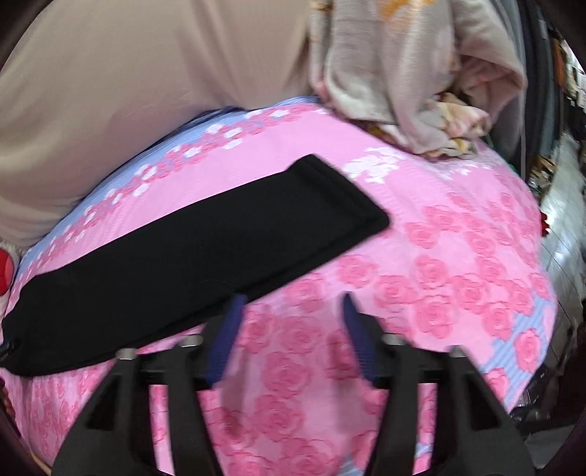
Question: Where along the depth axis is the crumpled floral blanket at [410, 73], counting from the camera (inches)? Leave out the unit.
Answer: 9.0

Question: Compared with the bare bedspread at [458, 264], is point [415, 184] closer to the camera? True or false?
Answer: False

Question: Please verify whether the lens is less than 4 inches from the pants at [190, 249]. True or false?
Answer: False

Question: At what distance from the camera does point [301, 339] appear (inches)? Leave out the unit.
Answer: 5.6

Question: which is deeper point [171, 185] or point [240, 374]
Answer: point [171, 185]

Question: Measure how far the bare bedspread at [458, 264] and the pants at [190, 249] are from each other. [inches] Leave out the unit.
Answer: 9.2

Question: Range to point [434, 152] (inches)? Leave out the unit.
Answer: 12.2

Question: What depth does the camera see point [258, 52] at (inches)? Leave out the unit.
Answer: 13.4

